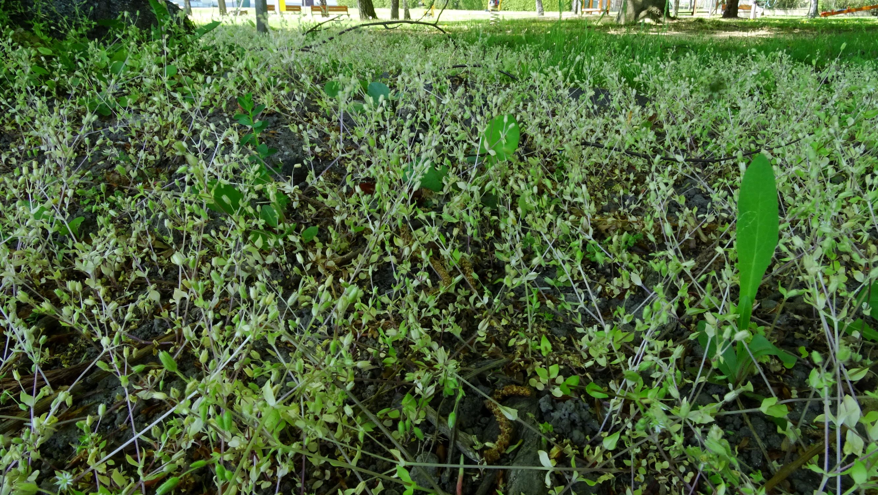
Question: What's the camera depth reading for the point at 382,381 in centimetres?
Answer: 24.3 centimetres

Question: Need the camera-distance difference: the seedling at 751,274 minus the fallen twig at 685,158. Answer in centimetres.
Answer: -15.0 centimetres

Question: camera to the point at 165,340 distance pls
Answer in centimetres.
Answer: 26.7 centimetres

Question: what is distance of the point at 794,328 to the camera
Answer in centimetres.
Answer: 26.2 centimetres

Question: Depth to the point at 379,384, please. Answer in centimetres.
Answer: 24.5 centimetres

